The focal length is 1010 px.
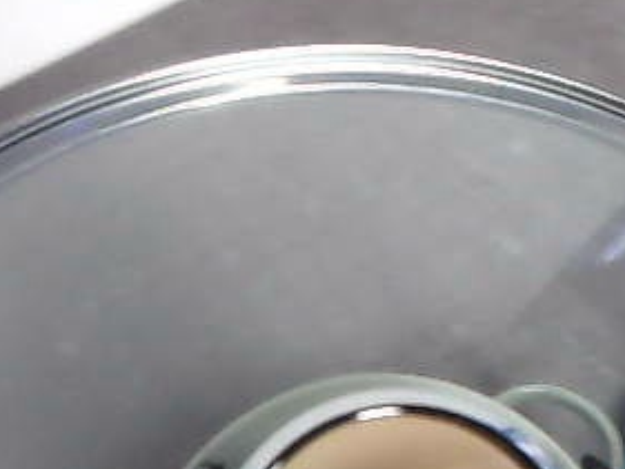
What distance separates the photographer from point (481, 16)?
31.18 inches

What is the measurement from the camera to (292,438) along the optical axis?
0.109 meters

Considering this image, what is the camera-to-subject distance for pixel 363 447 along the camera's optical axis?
0.351ft

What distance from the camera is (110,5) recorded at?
772 millimetres

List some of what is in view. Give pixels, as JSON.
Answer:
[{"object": "lid", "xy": [118, 267]}]

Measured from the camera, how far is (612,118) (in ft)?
0.635

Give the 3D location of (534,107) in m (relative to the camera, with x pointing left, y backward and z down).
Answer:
(-0.044, -0.197, -0.025)

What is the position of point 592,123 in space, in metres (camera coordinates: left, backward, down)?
(-0.055, -0.196, -0.022)

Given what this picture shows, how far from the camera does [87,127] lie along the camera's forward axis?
0.189m

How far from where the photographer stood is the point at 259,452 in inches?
4.35

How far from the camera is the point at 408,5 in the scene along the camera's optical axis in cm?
80.8
